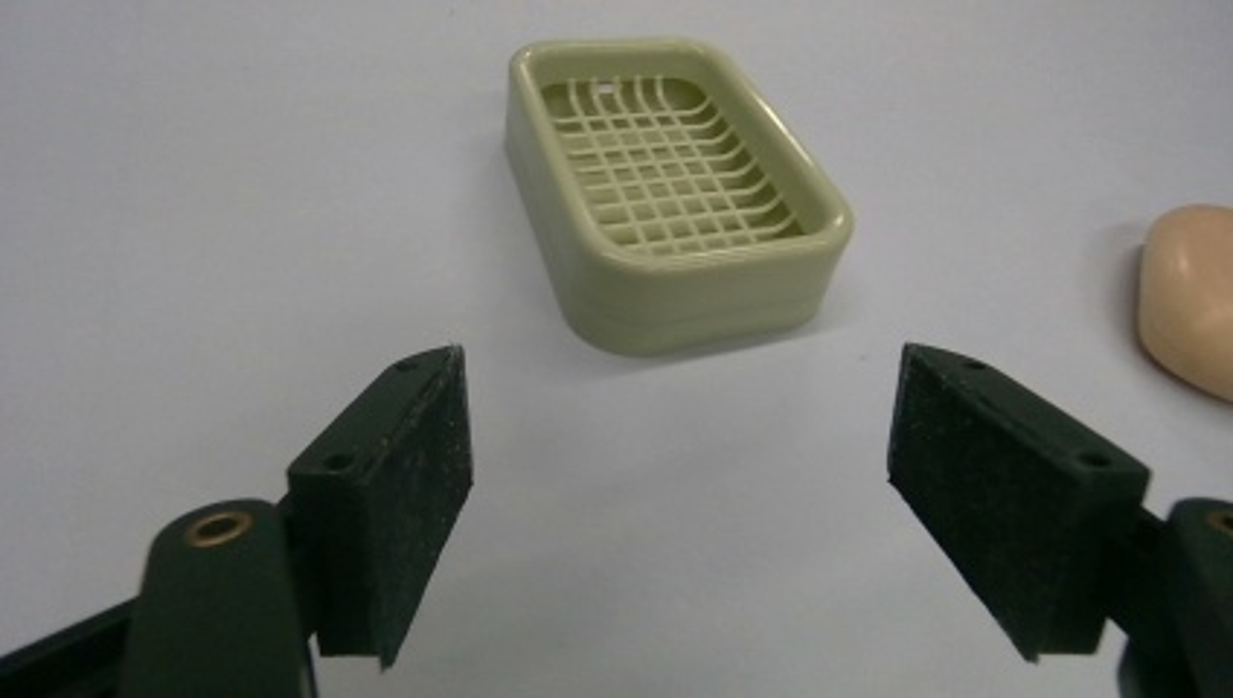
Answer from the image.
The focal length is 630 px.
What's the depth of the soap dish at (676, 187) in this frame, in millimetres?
209

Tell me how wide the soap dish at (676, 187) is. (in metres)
0.089

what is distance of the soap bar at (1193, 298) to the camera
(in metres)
0.198

